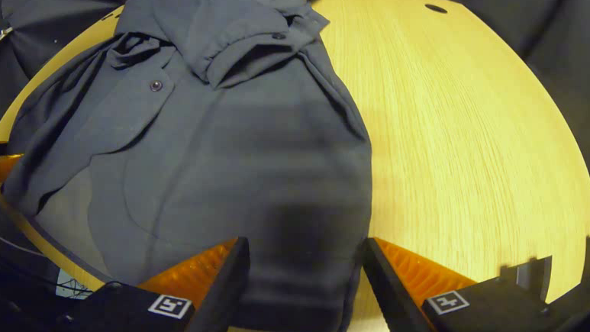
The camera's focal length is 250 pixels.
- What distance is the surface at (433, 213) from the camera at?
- 0.148 meters
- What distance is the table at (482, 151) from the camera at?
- 0.171 meters
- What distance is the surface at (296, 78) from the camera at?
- 0.218 meters
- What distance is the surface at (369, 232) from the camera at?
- 0.145 meters
